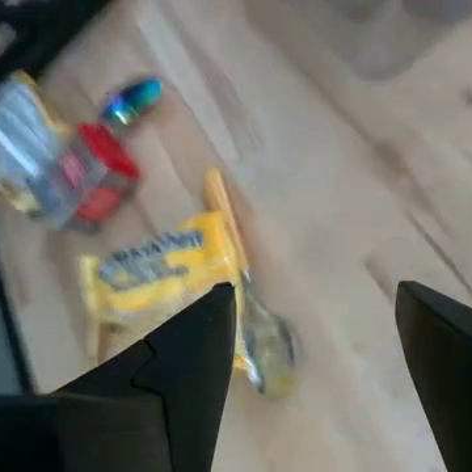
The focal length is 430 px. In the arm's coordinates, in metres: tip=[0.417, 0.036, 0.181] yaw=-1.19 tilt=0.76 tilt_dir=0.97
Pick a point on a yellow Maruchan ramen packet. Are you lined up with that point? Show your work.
Yellow Maruchan ramen packet: at (154, 275)
Spot straight below the gripper: (440, 328)
Gap right in the picture ≈ -0.196 m
Gap up in the picture ≈ 0.038 m
Picture right, in the arm's axes = (cos(yaw), sin(yaw)) = (cos(-1.19), sin(-1.19)) = (0.372, -0.928)
Picture up, in the arm's axes = (-sin(yaw), cos(yaw)) = (0.928, 0.372)
Move = gap right × picture right + gap up × picture up = -0.196 × (0.372, -0.928) + 0.038 × (0.928, 0.372) = (-0.038, 0.196) m
Target = tip + move = (0.417, 0.036) + (-0.038, 0.196) = (0.379, 0.232) m
Length of the move = √((-0.038)² + 0.196²) = 0.200 m
Lined up (within 0.02 m)? 0.200 ≥ 0.02, so no
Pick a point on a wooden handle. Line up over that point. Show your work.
Wooden handle: at (218, 202)
Spot straight below the gripper: (440, 328)
Gap right in the picture ≈ -0.162 m
Gap up in the picture ≈ 0.101 m
Picture right, in the arm's axes = (cos(yaw), sin(yaw)) = (cos(-1.19), sin(-1.19)) = (0.372, -0.928)
Picture up, in the arm's axes = (-sin(yaw), cos(yaw)) = (0.928, 0.372)
Move = gap right × picture right + gap up × picture up = -0.162 × (0.372, -0.928) + 0.101 × (0.928, 0.372) = (0.033, 0.188) m
Target = tip + move = (0.417, 0.036) + (0.033, 0.188) = (0.450, 0.224) m
Length of the move = √(0.033² + 0.188²) = 0.191 m
Already lined up (within 0.02 m)? 0.191 ≥ 0.02, so no
